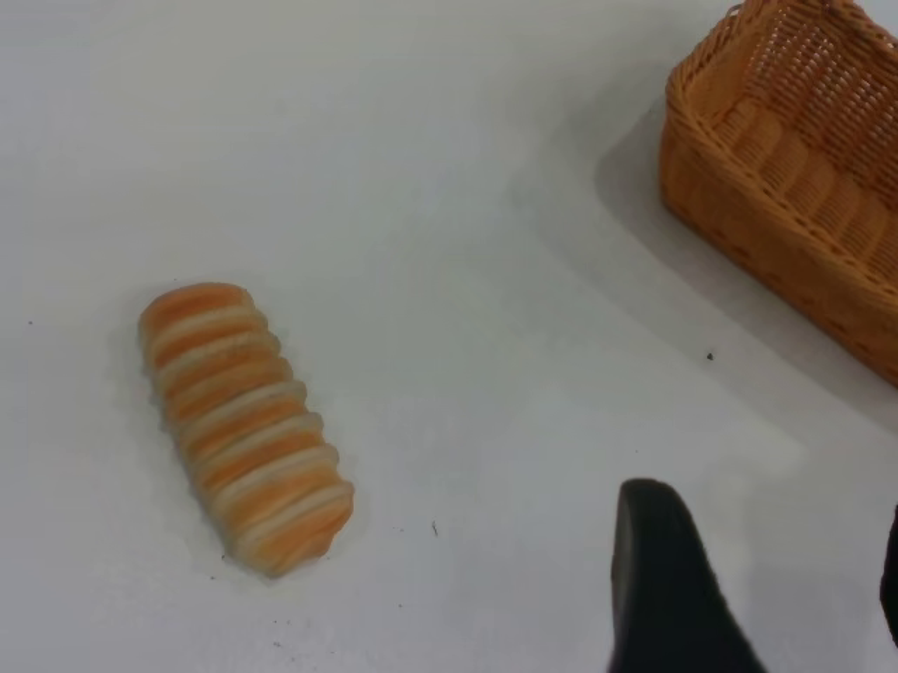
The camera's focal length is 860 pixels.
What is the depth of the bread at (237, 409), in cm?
41.0
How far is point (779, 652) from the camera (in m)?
0.45
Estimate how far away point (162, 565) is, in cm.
39.1
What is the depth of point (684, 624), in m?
0.09
